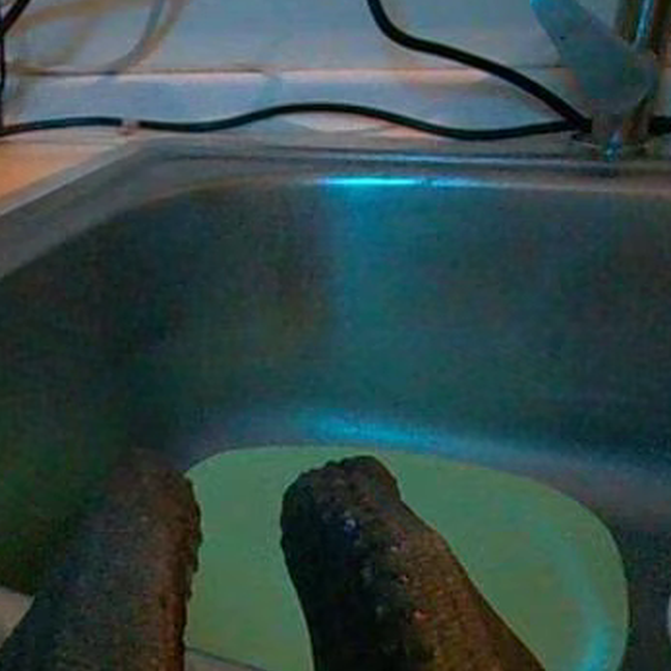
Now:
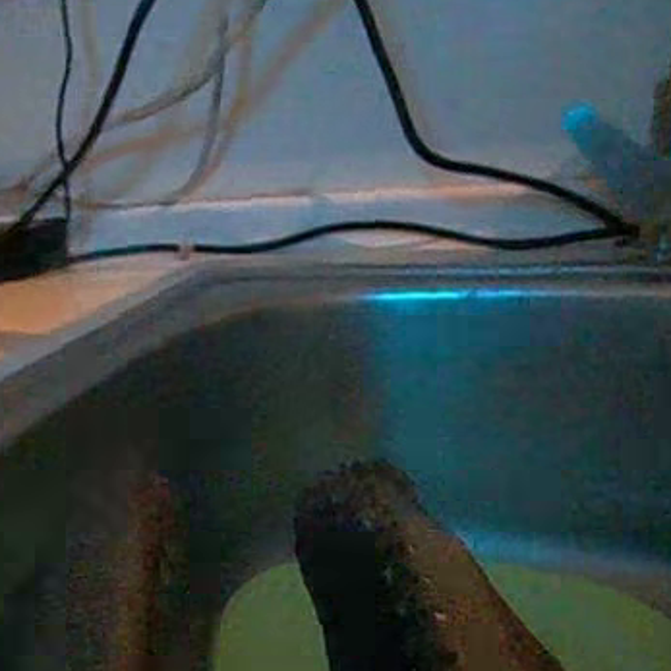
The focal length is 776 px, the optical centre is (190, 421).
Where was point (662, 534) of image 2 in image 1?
[589, 430]
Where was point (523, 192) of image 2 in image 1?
[480, 79]
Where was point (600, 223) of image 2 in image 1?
[556, 115]
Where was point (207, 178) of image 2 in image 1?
[154, 49]
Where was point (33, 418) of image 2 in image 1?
out of view
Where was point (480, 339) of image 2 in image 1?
[431, 229]
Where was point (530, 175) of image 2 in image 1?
[492, 59]
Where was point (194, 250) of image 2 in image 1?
[138, 126]
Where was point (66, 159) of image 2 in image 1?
[1, 15]
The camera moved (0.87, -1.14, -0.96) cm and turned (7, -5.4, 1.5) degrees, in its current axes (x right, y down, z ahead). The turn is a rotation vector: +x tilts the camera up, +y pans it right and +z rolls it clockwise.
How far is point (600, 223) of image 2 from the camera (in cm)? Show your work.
Same point in image 1: (556, 115)
Lens distortion: small
Corrected for the turn = (556, 115) rotated by (-7, 5.4, -1.5) degrees = (625, 198)
Disparity in x = 625 - 600 = 25 px
Pixels from centre = 625 - 190 = 435 px
Depth = (focal length × move right - pixels from centre × move ahead) / disparity = (776 × 0.87 - 435 × (-0.96)) / 25 = (675.12 - (-417.6)) / 25 = 1092.72 / 25 = 43.7 cm
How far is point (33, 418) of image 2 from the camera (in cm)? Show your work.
Same point in image 1: out of view, so can't triangulate
Depth by eye ≈ 31.8 cm
